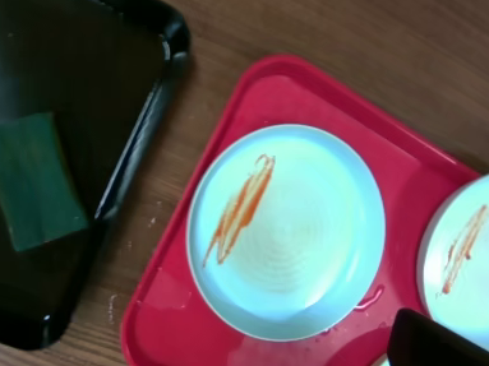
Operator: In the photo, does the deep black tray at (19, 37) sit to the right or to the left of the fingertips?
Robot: Left.
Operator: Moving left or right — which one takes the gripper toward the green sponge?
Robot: Left.
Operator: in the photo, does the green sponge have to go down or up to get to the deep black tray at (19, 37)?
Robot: Up.
